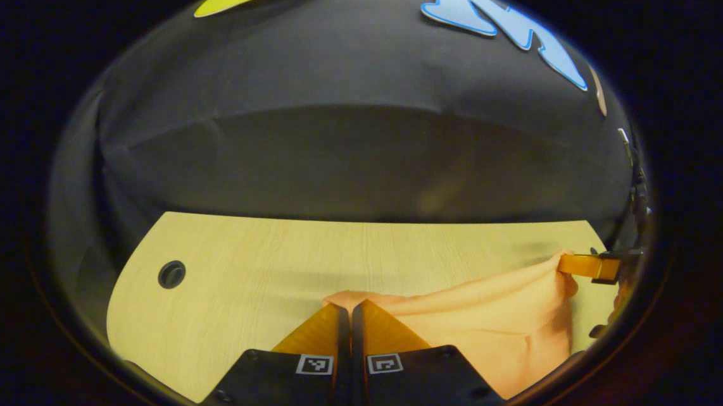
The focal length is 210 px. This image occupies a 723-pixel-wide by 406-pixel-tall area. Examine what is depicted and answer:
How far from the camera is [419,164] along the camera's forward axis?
292 millimetres

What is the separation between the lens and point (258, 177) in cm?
29.4

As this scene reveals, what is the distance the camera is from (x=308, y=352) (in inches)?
2.73

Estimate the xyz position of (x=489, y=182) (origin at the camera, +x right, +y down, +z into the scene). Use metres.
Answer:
(0.239, -0.046, 0.323)

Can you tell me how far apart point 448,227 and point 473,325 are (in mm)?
229

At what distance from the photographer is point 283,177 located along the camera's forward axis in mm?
298

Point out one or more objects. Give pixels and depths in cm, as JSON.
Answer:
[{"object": "pale wooden table", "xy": [249, 262], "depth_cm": 29.8}, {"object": "peach-orange shirt", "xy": [483, 324], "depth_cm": 19.8}, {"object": "black booth wall", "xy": [349, 155], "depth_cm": 27.9}]

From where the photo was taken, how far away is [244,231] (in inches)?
13.21

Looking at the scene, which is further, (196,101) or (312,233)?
(312,233)

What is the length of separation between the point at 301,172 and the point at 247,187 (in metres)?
0.104

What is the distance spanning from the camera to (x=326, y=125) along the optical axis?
24.7cm

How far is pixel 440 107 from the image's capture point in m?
0.231

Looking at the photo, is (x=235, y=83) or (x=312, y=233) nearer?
(x=235, y=83)

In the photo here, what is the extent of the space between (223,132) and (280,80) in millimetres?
124

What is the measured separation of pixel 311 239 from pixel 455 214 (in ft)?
0.920

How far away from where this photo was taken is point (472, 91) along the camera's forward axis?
0.210m

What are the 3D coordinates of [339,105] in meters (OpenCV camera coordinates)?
(-0.027, -0.142, 0.229)
